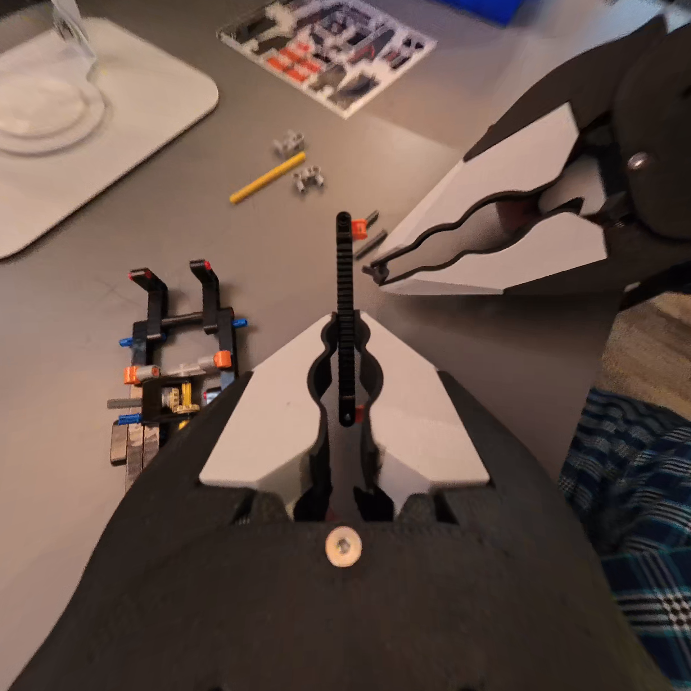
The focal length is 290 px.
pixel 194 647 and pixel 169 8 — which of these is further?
pixel 169 8

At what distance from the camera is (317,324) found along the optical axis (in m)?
0.120

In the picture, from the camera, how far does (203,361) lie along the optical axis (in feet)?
0.504

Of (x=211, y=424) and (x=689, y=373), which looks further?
(x=689, y=373)

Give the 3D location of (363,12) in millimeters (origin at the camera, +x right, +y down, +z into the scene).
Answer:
(19, -353, 307)

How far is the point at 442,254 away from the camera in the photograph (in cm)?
21.3

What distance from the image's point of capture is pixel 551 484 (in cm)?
6.3

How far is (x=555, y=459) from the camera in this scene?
169mm

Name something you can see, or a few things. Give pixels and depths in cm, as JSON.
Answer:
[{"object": "yellow axle", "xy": [267, 177], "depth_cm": 21.8}, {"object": "black toothed rack", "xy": [344, 276], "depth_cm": 14.1}, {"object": "sticker sheet", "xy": [329, 52], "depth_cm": 28.1}, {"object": "checked cloth", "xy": [635, 505], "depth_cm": 13.8}, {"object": "white base plate", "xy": [93, 123], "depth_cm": 21.7}, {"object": "pin", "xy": [372, 270], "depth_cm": 16.7}]

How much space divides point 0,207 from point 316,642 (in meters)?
0.304

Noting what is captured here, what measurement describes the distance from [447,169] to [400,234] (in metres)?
0.137

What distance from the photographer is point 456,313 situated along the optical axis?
19.7 centimetres

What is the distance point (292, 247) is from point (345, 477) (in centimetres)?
15.4

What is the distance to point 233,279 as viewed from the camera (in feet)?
0.634

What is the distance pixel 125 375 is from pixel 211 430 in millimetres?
112

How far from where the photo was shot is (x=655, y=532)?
117 mm

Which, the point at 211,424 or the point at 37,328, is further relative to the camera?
the point at 37,328

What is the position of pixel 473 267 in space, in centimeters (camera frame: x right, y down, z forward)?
(6.3, -3.8, 14.2)
